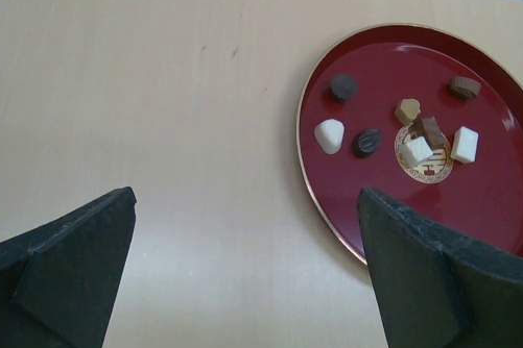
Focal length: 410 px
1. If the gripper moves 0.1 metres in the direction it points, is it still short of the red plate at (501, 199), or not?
Yes.
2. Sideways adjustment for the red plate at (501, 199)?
Right: 0.267 metres.
